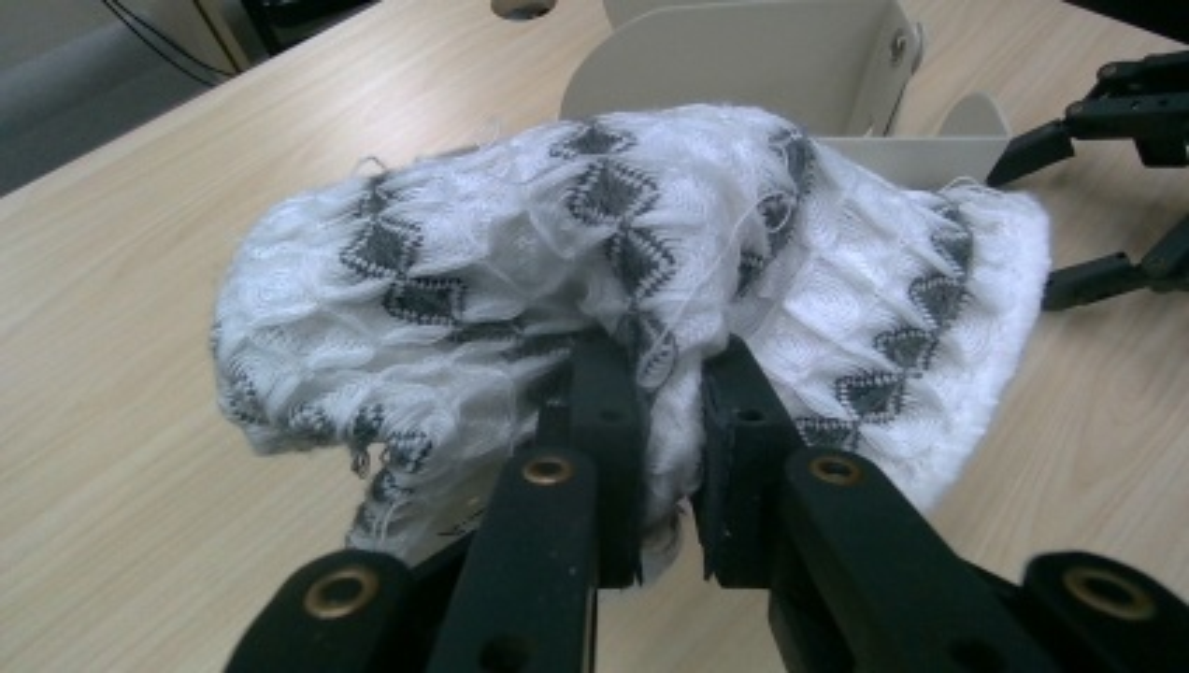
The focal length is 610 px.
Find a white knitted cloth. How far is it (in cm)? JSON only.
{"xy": [632, 267], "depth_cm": 8.5}
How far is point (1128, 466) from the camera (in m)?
0.254
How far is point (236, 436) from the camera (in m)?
0.279
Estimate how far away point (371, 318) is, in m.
0.092
